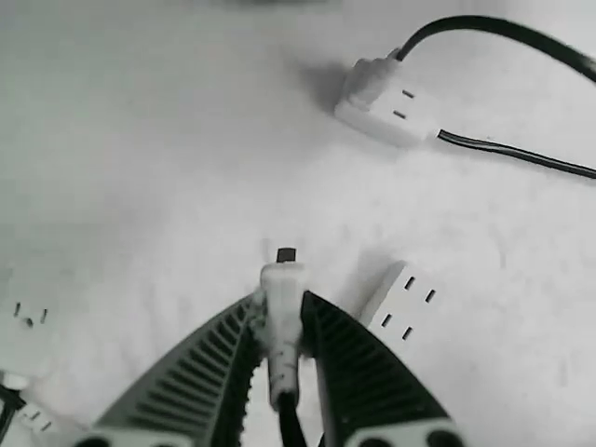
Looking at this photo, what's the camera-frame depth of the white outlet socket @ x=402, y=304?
21.5 cm

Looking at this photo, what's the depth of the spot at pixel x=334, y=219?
21.2 cm

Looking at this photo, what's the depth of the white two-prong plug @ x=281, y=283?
12.0 cm

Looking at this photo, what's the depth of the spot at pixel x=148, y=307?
20.6 cm

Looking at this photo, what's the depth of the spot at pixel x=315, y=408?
21.2 cm

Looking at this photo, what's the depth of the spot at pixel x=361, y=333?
10.6 cm

